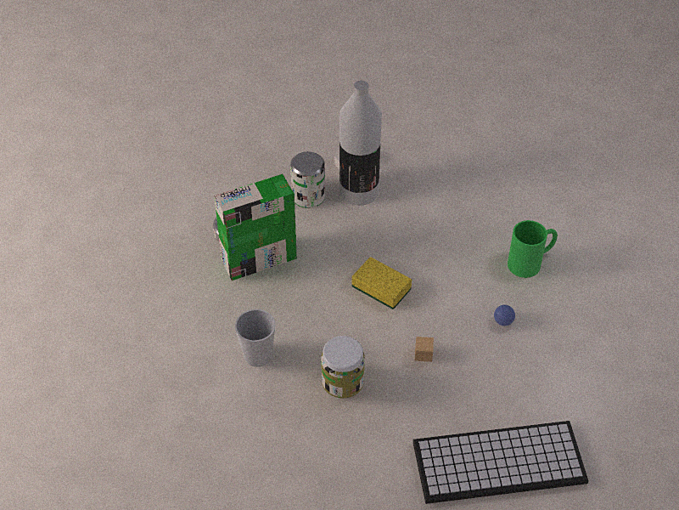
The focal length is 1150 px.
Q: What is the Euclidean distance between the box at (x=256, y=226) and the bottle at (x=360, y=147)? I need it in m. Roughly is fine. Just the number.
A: 0.3
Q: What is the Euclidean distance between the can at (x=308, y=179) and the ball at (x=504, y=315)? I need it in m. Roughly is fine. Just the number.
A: 0.5
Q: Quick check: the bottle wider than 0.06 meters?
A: Yes
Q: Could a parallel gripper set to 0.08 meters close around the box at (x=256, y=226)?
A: No
